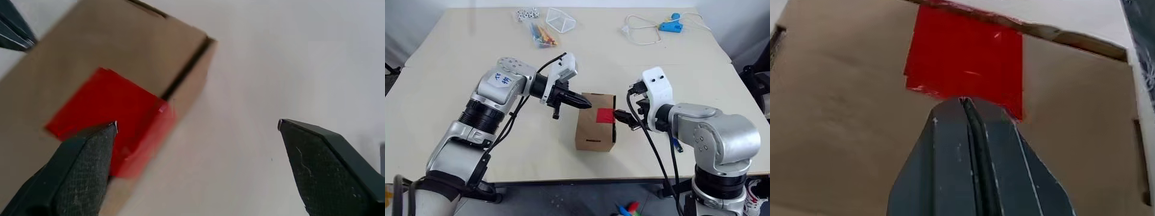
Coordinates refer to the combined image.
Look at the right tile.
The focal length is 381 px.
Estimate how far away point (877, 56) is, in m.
0.129
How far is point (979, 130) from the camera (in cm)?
7.2
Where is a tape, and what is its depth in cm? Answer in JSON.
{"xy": [966, 50], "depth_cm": 13.8}
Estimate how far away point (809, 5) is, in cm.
13.4
